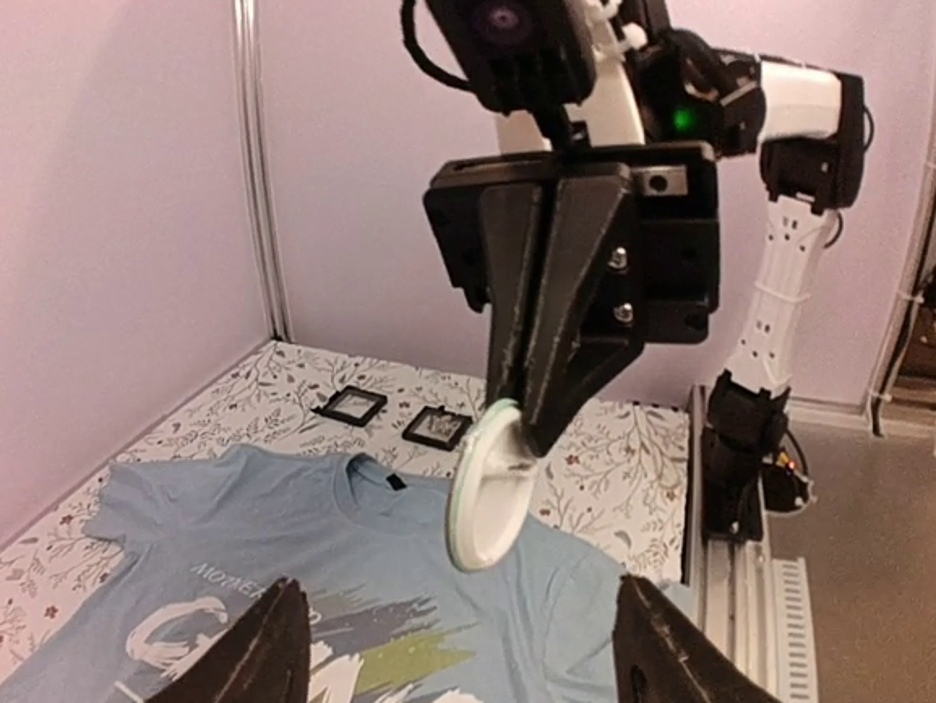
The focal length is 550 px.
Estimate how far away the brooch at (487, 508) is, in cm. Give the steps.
Physical span ≈ 4.1 cm
Edge pixels: (472, 569), (514, 401)
Span in pixels = √((514 - 472)² + (569 - 401)²) = 173 px
Distance = focal length · physical span / span in pixels = 550 · 4.1 / 173 = 13.0 cm
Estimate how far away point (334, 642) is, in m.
0.422
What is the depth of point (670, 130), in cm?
25.1
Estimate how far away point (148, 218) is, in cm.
69.3
